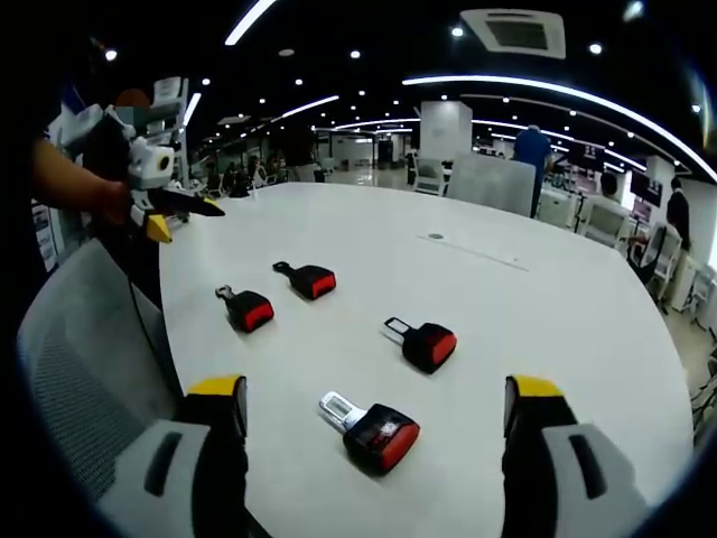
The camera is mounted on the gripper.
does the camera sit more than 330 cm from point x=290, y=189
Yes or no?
no
